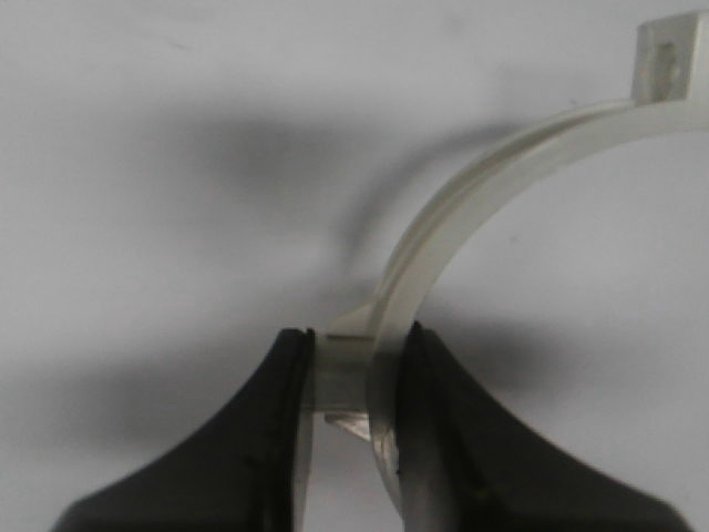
Q: please estimate depth for pixel <34, 337>
No need to be exact.
A: 0.15 metres.
Q: At what distance from the camera does pixel <459, 106> appear? No need to be exact.
A: 0.17 metres.
Q: Range to pixel <340, 239>? No need to be exact.
A: 0.16 metres.
Q: Give the depth of pixel <247, 196> relative to the camera. No need to be exact.
A: 0.16 metres.
Q: So how far is pixel <511, 111> from pixel <340, 239>? No need to be exact.
A: 0.07 metres.
